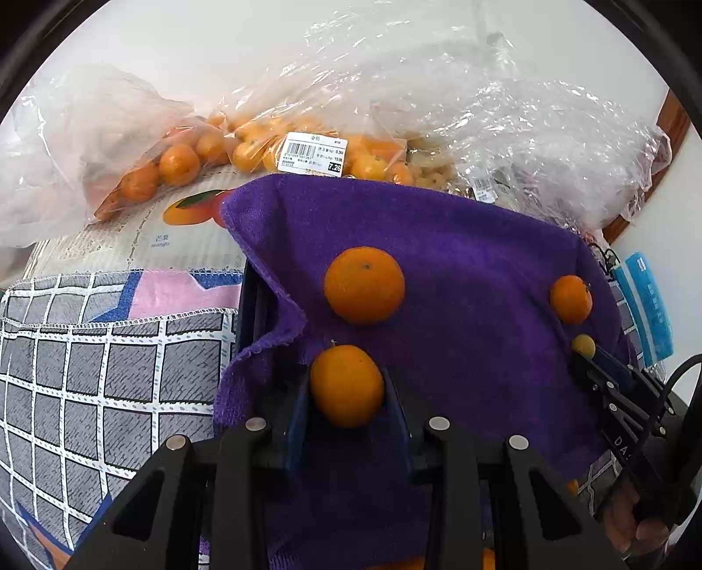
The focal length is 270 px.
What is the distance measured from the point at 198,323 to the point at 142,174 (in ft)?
0.508

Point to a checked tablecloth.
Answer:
(88, 373)

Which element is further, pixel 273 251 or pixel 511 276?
pixel 511 276

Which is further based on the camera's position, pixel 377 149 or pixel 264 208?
pixel 377 149

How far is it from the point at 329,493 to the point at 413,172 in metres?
0.241

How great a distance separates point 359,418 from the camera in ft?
0.330

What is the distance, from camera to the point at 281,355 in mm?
122

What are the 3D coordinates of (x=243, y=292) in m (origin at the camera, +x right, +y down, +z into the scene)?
(-0.046, -0.005, 0.114)

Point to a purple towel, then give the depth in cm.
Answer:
(461,272), 18.5 cm

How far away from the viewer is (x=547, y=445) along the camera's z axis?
126 mm

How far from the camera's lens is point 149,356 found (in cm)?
11.9

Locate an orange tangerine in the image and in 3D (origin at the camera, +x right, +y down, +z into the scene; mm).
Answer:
[346, 386], at (0, 31, 98)

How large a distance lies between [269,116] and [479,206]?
0.626 ft

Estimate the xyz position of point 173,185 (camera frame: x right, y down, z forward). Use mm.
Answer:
(-153, -105, 187)

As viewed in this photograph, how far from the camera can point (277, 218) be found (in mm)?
149

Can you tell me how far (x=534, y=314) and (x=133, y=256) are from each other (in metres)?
0.309

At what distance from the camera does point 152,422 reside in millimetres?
102

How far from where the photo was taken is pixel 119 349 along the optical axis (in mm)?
116

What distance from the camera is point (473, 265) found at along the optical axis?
0.192 m

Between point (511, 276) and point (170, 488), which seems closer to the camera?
point (170, 488)
